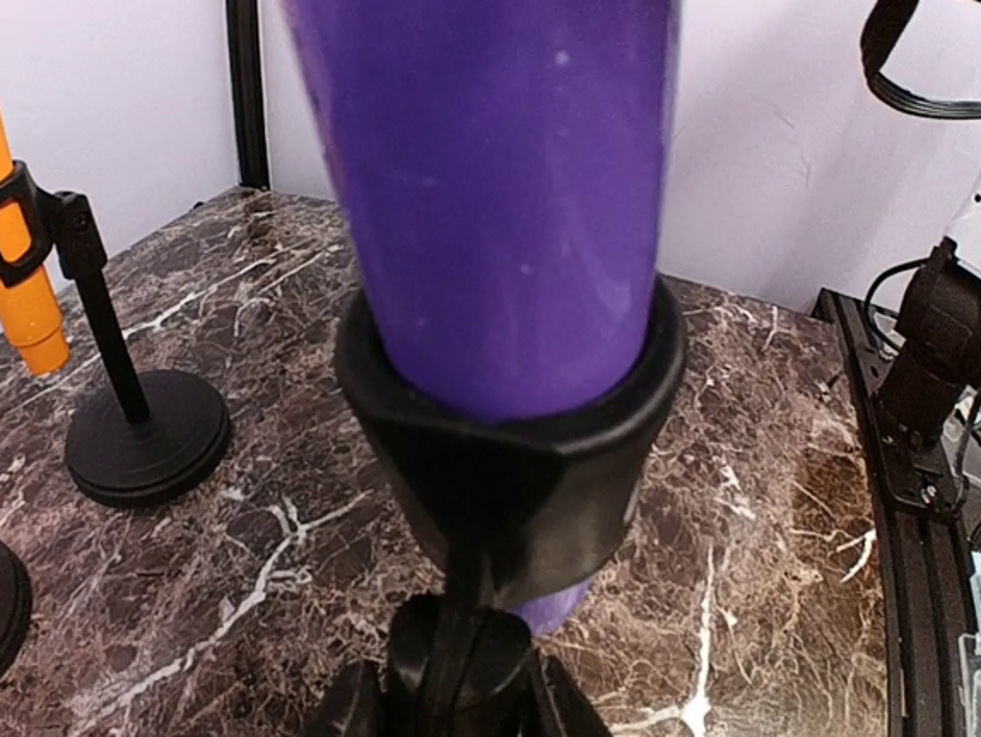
- how much to nudge the hand left or right for the stand at (147, 438)
In inches, please.
- That's 7.0 in to the left.
- Estimate the camera's range to the stand at (147, 438). In inches, please.
- 12.6 in, roughly.
